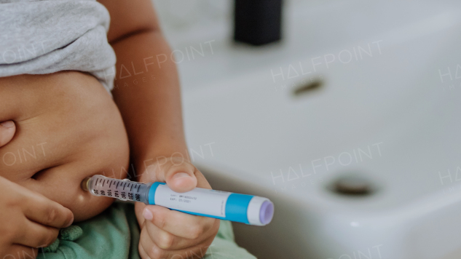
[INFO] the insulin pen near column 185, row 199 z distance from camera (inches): 31.1
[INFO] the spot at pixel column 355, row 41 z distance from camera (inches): 50.6
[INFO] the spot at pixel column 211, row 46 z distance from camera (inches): 51.4
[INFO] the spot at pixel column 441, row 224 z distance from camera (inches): 35.4
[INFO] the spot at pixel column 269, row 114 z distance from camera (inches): 47.4
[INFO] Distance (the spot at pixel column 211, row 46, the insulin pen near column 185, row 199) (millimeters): 537
